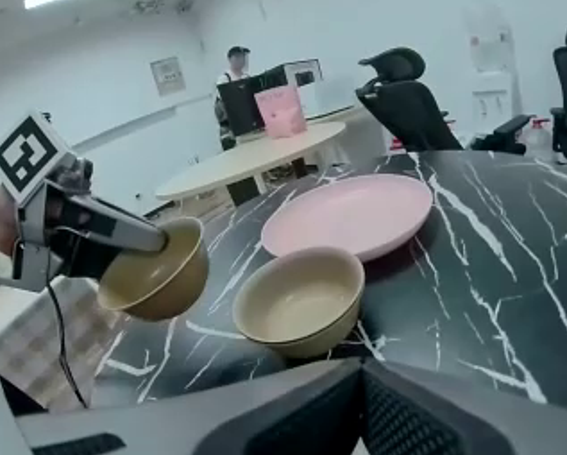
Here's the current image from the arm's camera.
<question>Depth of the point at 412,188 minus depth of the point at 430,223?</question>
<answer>~0.049 meters</answer>
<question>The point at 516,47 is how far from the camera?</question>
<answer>~1.157 meters</answer>
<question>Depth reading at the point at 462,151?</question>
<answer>~0.519 meters</answer>
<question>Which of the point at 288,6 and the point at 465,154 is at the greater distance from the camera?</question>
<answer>the point at 288,6</answer>
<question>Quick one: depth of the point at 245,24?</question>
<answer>~3.111 meters</answer>
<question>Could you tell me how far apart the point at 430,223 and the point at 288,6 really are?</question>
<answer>~3.218 meters</answer>
